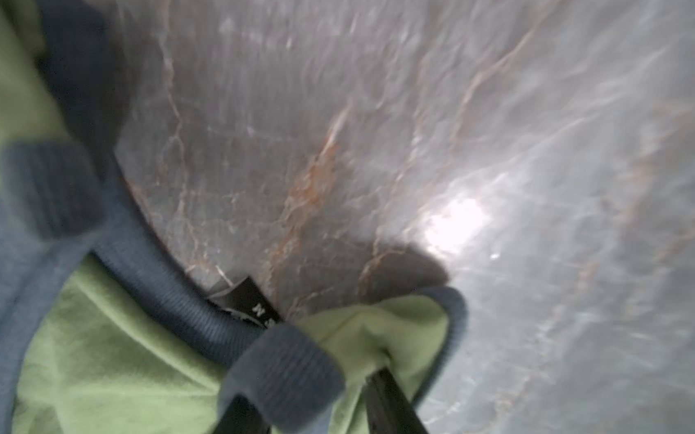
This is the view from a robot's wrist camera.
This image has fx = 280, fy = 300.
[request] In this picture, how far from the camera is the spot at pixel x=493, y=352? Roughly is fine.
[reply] 4 inches
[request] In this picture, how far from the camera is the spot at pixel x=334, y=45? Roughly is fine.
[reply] 3 inches
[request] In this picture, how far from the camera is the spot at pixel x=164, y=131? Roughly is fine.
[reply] 3 inches
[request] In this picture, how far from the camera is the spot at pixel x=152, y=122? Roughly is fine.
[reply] 3 inches
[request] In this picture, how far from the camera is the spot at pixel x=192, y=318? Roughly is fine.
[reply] 4 inches
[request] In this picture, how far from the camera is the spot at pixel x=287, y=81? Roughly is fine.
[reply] 3 inches
